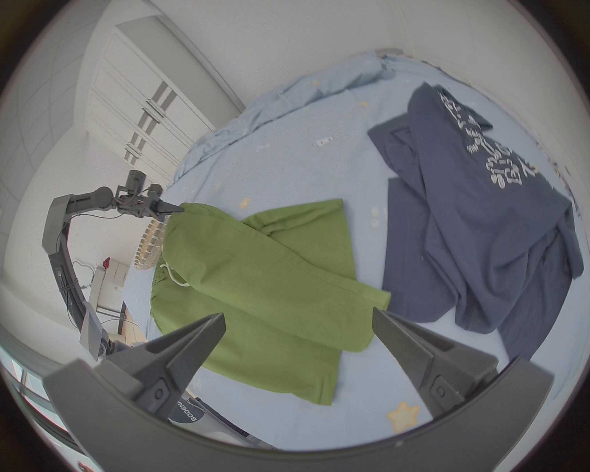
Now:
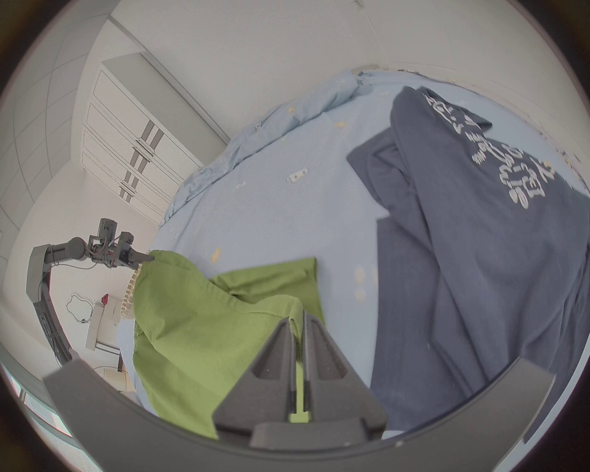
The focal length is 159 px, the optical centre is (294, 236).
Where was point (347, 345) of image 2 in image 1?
[366, 257]
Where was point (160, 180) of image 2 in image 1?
[168, 141]
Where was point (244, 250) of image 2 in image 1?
[275, 196]
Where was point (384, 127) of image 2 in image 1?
[402, 112]
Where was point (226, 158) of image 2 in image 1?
[246, 121]
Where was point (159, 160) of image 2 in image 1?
[170, 121]
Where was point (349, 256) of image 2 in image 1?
[367, 200]
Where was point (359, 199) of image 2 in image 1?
[376, 164]
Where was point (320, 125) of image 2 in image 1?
[343, 101]
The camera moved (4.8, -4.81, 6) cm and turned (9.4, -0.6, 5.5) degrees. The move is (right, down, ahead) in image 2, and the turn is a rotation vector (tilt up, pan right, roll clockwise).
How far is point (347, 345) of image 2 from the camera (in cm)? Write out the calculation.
In image 1: (366, 257)
Lens distortion: too large to triangulate
Depth ≈ 11.8 cm
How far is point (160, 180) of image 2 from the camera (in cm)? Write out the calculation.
In image 1: (168, 141)
Lens distortion: too large to triangulate
Depth ≈ 132.6 cm
